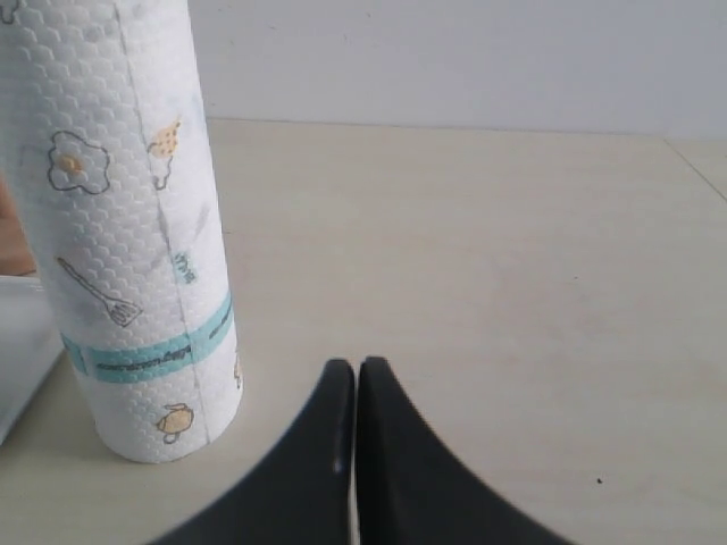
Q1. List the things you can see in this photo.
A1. A patterned paper towel roll, part of a white object at the left edge, a light wooden tabletop, a pale wall and dark gripper fingers are in view.

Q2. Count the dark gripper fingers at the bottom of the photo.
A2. Two fingers

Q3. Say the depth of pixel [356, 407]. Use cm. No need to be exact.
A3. 10

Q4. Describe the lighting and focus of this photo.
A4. The scene is evenly and softly lit, and the image is slightly soft but clear enough to make things out.

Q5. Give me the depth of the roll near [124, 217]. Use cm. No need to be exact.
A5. 22

